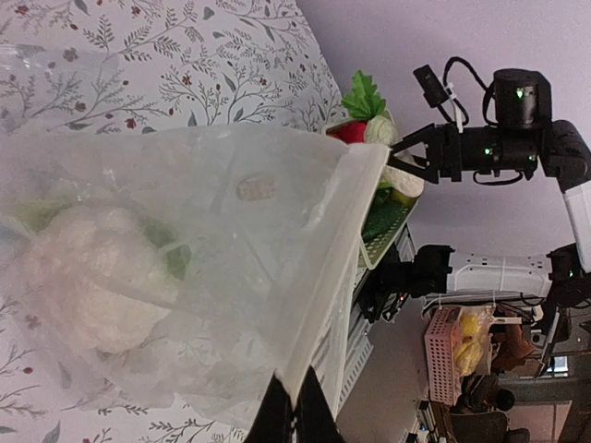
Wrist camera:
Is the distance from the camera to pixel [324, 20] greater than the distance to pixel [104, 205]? yes
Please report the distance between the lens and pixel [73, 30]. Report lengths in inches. roughly 9.0 in
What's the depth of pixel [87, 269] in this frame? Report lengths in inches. roughly 7.7 in
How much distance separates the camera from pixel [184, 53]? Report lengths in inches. roughly 13.3 in
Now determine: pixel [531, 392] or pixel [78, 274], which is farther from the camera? pixel [531, 392]
